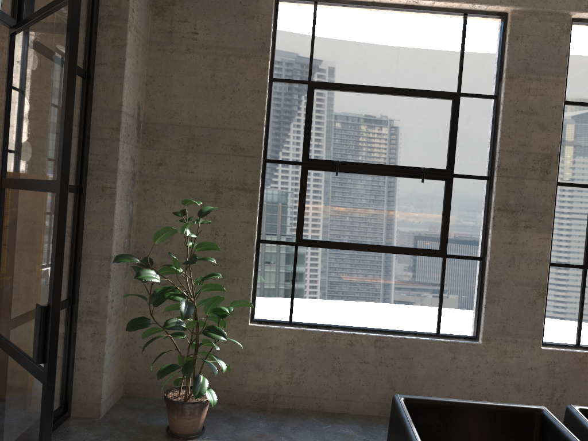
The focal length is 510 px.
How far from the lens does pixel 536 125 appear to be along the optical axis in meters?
3.85

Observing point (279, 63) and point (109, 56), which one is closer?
point (109, 56)

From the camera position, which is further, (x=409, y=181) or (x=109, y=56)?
(x=409, y=181)

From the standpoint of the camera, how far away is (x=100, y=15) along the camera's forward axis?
3417 mm

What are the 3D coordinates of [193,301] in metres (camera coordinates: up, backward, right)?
(-0.53, -3.36, -0.66)

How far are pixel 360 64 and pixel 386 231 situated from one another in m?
1.31

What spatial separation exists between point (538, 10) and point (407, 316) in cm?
250

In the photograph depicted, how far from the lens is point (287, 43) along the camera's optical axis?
3.92 m

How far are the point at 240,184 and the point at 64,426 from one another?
80.1 inches

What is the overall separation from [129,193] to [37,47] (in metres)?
1.57

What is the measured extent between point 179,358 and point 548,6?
370 centimetres

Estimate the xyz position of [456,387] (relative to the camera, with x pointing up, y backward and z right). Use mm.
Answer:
(-1279, -3904, 1248)

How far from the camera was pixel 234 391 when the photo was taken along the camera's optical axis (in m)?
3.91

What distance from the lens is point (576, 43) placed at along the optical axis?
12.8 feet

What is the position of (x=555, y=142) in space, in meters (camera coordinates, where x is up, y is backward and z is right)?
(0.59, -3.86, 1.98)

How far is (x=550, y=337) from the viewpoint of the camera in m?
3.96

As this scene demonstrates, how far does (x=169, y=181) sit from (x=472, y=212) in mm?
2345

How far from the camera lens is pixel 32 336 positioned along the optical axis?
7.01 feet

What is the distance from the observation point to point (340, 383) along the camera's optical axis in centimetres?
391

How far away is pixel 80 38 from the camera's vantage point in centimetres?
326
